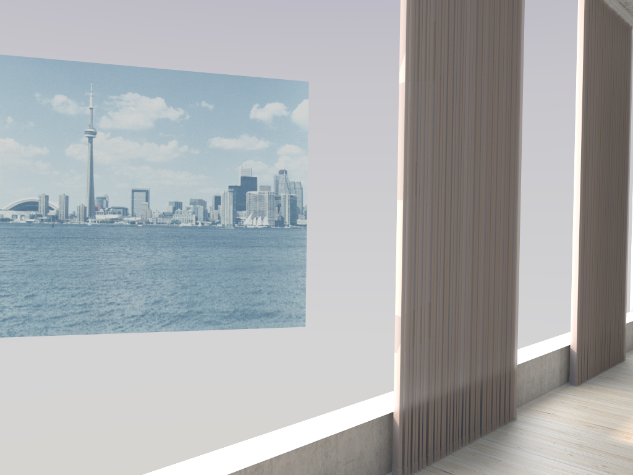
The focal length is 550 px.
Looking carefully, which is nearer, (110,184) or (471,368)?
(471,368)

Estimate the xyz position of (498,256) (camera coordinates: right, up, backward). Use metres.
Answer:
(0.96, -0.10, -2.88)

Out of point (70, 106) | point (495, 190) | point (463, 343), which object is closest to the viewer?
point (463, 343)

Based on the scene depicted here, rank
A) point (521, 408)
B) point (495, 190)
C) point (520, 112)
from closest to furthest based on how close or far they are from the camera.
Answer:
1. point (495, 190)
2. point (520, 112)
3. point (521, 408)

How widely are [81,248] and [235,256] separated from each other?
8.30 metres

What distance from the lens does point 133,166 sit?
1190 inches

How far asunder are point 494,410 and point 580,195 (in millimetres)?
1689

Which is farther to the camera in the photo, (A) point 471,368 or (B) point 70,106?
(B) point 70,106

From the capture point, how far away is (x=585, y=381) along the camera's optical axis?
3850 mm

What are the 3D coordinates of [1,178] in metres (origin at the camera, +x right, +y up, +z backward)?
(-16.38, 3.07, -28.52)

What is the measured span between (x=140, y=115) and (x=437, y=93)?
30.3 m

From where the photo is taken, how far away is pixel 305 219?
108 feet

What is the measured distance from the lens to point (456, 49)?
8.38ft

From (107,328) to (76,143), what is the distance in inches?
398

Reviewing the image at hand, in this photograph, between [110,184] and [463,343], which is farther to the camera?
[110,184]

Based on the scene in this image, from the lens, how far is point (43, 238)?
29.1m

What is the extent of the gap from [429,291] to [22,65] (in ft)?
105

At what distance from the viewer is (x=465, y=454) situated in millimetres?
2577

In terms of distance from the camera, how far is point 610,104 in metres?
4.11

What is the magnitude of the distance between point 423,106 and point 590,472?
1760 mm

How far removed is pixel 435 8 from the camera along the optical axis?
2420 mm

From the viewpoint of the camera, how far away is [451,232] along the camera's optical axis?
8.35ft

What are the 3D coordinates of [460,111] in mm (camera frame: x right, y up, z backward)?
(679, 595, -2581)
